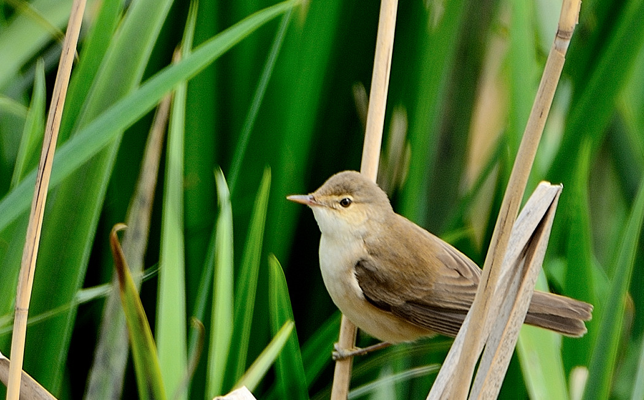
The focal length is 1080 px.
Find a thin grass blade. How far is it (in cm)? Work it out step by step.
Location: (248, 282)
Opposite edges: (232, 381), (267, 168)
Size in pixels = sqrt((267 - 232)^2 + (381 - 168)^2) = 216 px
Physical size ≈ 7.8 cm
Depth = focal length * physical size / size in pixels = 1080 * 7.8 / 216 = 39.0 cm
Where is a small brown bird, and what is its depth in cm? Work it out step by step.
Location: (405, 269)
Opposite edges: (289, 199), (580, 335)
Size in pixels = sqrt((580 - 289)^2 + (335 - 199)^2) = 321 px
Physical size ≈ 13.9 cm
Depth = focal length * physical size / size in pixels = 1080 * 13.9 / 321 = 46.8 cm
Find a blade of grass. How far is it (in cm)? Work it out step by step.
Location: (175, 241)
Opposite edges: (172, 396), (191, 2)
Size in pixels = sqrt((191 - 172)^2 + (396 - 2)^2) = 394 px
Physical size ≈ 13.9 cm
Depth = focal length * physical size / size in pixels = 1080 * 13.9 / 394 = 38.1 cm
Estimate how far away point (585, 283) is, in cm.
40.7
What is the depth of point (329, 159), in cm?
47.8
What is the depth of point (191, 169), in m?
0.438
